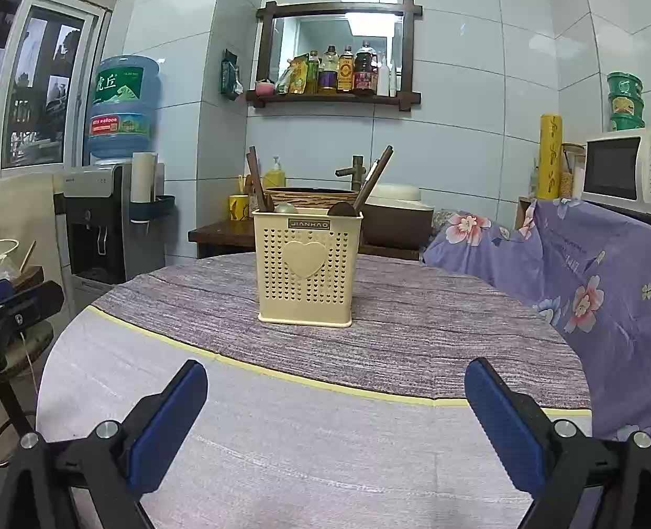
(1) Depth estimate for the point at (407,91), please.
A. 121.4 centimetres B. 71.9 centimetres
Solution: A.
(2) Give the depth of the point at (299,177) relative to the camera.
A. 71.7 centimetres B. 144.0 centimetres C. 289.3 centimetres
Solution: B.
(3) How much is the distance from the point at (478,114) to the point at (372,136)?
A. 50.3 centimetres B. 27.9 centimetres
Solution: A.
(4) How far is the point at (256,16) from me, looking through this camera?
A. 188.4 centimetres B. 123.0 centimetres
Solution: B.
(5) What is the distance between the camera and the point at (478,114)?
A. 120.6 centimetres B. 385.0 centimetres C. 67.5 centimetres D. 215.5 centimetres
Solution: A.
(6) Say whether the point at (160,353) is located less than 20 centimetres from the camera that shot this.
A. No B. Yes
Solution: A.
